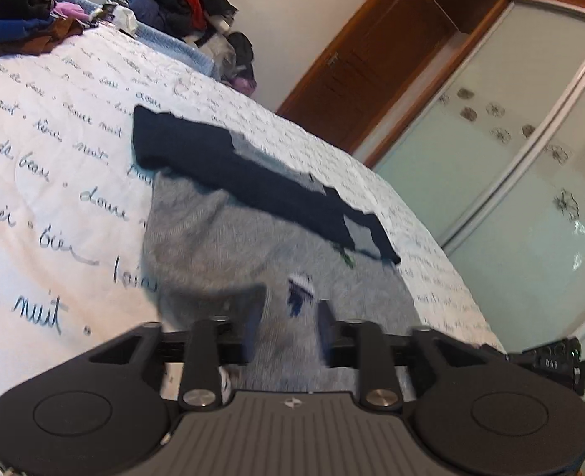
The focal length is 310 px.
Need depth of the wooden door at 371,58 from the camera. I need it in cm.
241.6 cm.

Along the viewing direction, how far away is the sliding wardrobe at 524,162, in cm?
103.2 cm.

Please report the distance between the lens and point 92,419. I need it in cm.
4.4 cm.

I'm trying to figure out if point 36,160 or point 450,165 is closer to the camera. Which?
Point 36,160.

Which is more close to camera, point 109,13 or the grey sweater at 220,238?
The grey sweater at 220,238.

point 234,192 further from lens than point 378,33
No.

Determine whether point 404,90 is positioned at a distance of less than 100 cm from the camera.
No.

